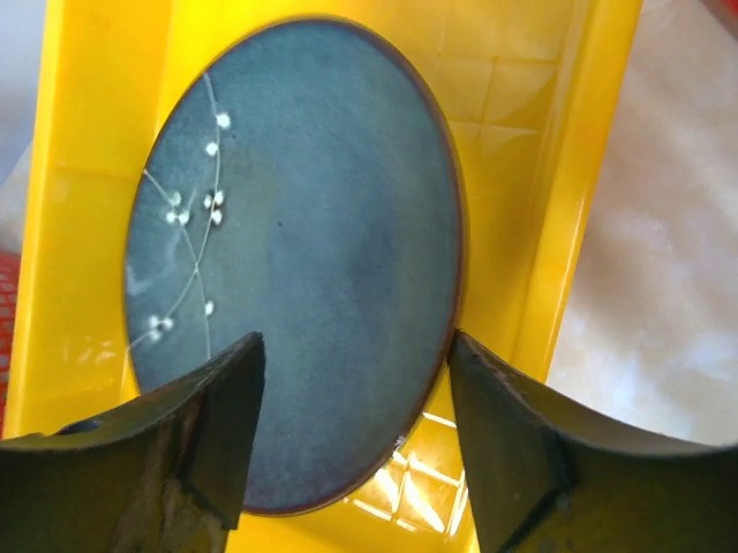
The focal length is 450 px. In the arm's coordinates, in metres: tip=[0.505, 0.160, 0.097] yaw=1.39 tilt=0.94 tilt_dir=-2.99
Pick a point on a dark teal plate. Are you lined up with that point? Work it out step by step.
Dark teal plate: pixel (295, 218)
Where the gripper would land, going straight down: (372, 336)
Offset right in the picture ≈ -0.042 m
Offset up in the picture ≈ 0.046 m
Picture right, in the arm's axes = (cos(yaw), sin(yaw)) = (cos(1.39), sin(1.39)) = (0.180, 0.984)
Picture up, in the arm's axes = (-sin(yaw), cos(yaw)) = (-0.984, 0.180)
Move = offset right × picture right + offset up × picture up = -0.042 × (0.180, 0.984) + 0.046 × (-0.984, 0.180) = (-0.053, -0.033) m
Target = tip + move = (0.505, 0.160) + (-0.053, -0.033) = (0.452, 0.127) m
Distance to move = √((-0.053)² + (-0.033)²) = 0.062 m
Lined up (within 0.02 m)? 0.062 ≥ 0.02, so no
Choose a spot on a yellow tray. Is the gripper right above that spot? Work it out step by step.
Yellow tray: pixel (524, 74)
Where the gripper would land, going straight down: (372, 336)
Offset right in the picture ≈ 0.046 m
Offset up in the picture ≈ 0.108 m
Picture right, in the arm's axes = (cos(yaw), sin(yaw)) = (cos(1.39), sin(1.39)) = (0.180, 0.984)
Picture up, in the arm's axes = (-sin(yaw), cos(yaw)) = (-0.984, 0.180)
Move = offset right × picture right + offset up × picture up = 0.046 × (0.180, 0.984) + 0.108 × (-0.984, 0.180) = (-0.098, 0.065) m
Target = tip + move = (0.505, 0.160) + (-0.098, 0.065) = (0.407, 0.225) m
Distance to move = √((-0.098)² + 0.065²) = 0.118 m
Lined up (within 0.02 m)? 0.118 ≥ 0.02, so no
